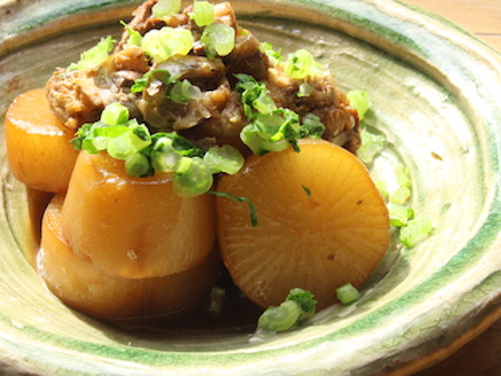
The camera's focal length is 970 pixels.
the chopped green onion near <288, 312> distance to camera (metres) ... 0.28
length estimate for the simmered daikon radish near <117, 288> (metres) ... 0.05
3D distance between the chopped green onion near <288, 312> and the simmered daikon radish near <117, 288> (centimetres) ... 5
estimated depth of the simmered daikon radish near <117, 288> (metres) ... 0.29
